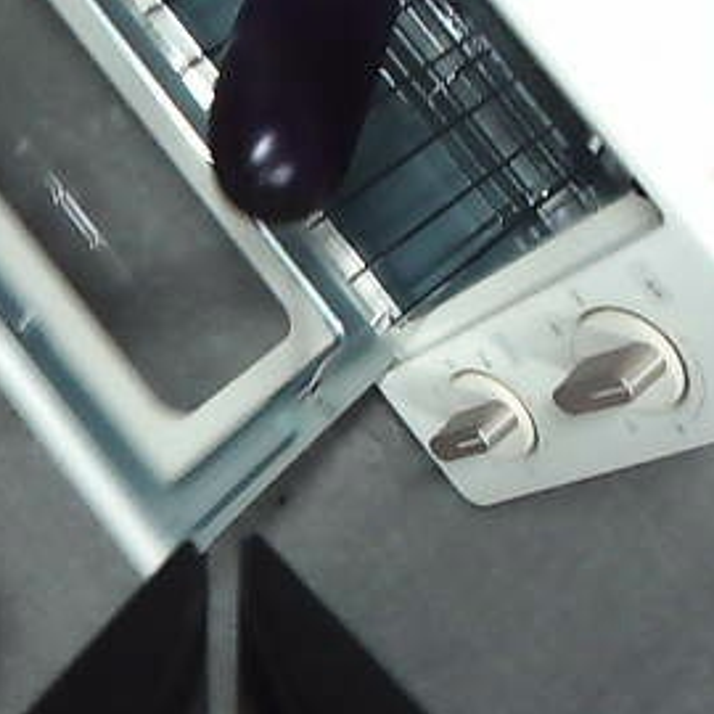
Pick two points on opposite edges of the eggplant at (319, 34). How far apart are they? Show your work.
Actual span ≈ 5.3 cm
Edges: (242, 8), (385, 56)
Apparent span = √((385 − 242)² + (56 − 8)²) = 151 px
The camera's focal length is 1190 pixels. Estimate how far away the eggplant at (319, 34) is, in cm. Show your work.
Depth = focal length × actual span ÷ apparent span = 1190 × 5.3 ÷ 151 = 41.8 cm
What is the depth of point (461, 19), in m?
0.535
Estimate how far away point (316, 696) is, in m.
0.087
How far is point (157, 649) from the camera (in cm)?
9.5
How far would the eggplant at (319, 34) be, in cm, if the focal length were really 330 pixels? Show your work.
Depth = focal length × actual span ÷ apparent span = 330 × 5.3 ÷ 151 = 11.6 cm
